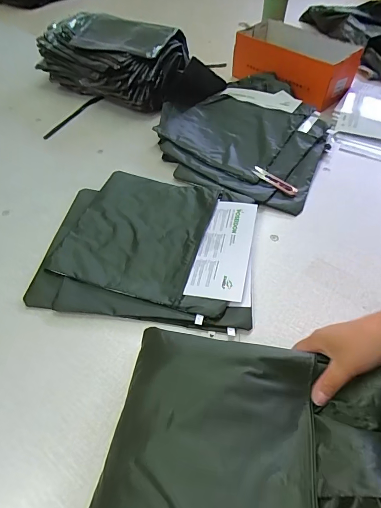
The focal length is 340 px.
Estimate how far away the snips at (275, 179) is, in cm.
66.5
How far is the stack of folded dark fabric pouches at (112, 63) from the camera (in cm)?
82.4
